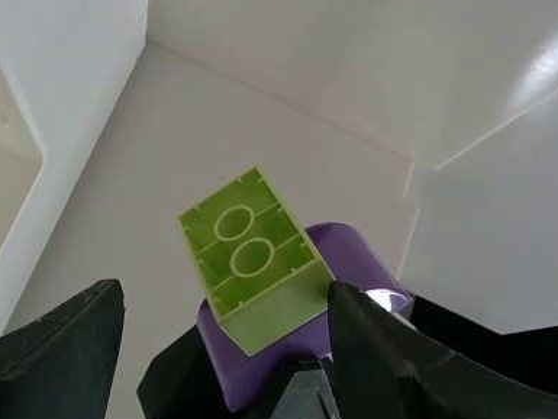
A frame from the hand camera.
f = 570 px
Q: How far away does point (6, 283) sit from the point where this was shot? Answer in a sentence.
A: As far as I can tell, point (6, 283) is 0.647 m from the camera.
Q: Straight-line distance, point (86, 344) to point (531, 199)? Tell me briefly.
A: The Euclidean distance from point (86, 344) to point (531, 199) measures 1.009 m.
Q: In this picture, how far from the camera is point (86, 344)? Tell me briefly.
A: Point (86, 344) sits 0.110 m from the camera.
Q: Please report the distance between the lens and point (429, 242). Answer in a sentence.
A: Relative to the camera, point (429, 242) sits at a depth of 1.277 m.
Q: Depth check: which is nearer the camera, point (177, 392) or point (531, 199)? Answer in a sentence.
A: Of point (531, 199) and point (177, 392), the one nearer the lens is point (177, 392).
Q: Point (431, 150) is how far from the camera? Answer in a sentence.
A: The estimated depth of point (431, 150) from the camera is 0.958 m.
